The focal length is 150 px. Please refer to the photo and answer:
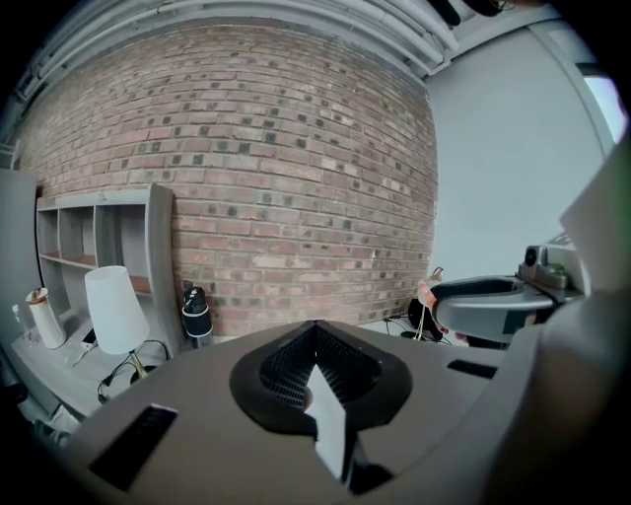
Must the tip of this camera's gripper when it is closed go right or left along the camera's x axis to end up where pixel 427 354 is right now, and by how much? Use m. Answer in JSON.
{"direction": "right", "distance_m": 0.039}

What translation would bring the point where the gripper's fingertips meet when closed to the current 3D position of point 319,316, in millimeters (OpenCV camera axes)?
(20, 251, 539)

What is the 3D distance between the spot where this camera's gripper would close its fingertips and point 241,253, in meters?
0.474

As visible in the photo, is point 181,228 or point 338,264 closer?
point 181,228

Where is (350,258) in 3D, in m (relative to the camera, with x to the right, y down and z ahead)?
(0.162, 0.040, 0.645)

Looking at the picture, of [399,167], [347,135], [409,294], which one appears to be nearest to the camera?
[347,135]

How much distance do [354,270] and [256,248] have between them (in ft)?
1.410

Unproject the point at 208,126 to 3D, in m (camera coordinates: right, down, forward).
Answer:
(-0.379, -0.444, 0.374)

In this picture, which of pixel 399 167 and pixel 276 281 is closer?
pixel 276 281

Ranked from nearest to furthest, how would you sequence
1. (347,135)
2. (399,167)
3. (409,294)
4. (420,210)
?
(347,135)
(399,167)
(420,210)
(409,294)

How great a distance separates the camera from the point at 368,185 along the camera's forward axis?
24.09 inches

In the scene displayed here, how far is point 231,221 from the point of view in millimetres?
469

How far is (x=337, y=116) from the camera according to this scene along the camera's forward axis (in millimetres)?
512

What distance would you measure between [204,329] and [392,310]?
37.34 inches

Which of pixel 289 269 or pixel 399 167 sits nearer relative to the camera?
pixel 289 269

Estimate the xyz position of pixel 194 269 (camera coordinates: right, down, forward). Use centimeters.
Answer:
(-43.2, 7.2, 45.4)

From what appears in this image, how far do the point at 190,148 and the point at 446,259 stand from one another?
4.582 feet

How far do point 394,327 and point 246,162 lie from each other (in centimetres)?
104.8

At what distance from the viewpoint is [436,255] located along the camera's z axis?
823mm

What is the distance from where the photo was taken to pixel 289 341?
0.072 metres

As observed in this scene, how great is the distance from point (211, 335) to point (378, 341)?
0.596 m

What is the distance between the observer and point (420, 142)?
68.1cm

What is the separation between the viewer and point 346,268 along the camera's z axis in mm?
648

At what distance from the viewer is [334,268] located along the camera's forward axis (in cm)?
62.9

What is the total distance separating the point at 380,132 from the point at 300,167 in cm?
47.1

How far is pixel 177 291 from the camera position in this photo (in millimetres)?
441

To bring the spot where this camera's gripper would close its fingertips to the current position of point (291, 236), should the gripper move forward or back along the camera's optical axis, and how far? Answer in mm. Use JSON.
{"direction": "forward", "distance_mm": 436}
